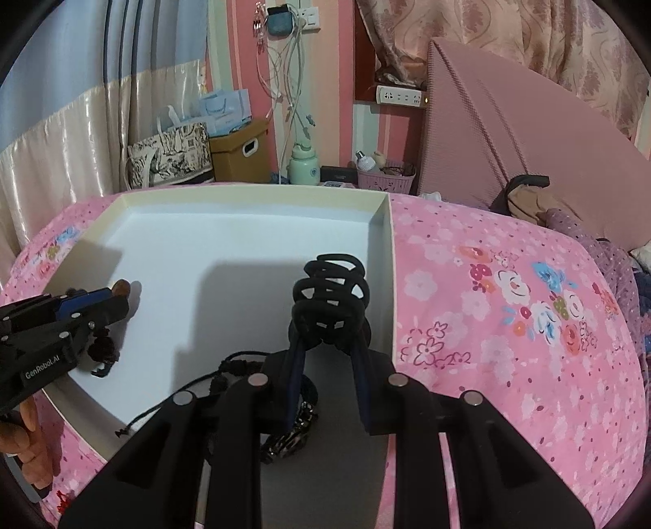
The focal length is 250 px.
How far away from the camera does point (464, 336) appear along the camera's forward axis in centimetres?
13.6

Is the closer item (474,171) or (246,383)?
(246,383)

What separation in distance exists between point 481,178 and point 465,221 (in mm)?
596

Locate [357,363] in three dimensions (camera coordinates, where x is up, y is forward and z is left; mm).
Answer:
(-37, 91, -12)

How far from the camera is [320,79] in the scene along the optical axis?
655 millimetres

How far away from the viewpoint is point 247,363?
13.2 cm

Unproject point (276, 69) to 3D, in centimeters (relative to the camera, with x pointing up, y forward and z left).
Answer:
(67.3, 64.4, 17.2)

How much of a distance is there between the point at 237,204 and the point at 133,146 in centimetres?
53.9

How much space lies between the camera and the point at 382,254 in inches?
7.05

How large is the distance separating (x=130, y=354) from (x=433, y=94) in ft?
2.671

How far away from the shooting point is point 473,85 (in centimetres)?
48.7

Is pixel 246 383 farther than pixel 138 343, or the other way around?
pixel 138 343

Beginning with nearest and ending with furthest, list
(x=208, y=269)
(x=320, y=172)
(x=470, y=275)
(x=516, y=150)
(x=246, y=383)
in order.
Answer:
(x=246, y=383)
(x=470, y=275)
(x=208, y=269)
(x=516, y=150)
(x=320, y=172)

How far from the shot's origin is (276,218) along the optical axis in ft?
0.753

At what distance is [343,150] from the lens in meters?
0.832

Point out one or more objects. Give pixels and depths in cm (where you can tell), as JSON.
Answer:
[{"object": "cord bracelet", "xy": [243, 366]}, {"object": "floral pink bedspread", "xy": [508, 310], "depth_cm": 14.3}]

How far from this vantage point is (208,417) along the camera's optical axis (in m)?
0.062

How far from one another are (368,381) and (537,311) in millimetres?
160
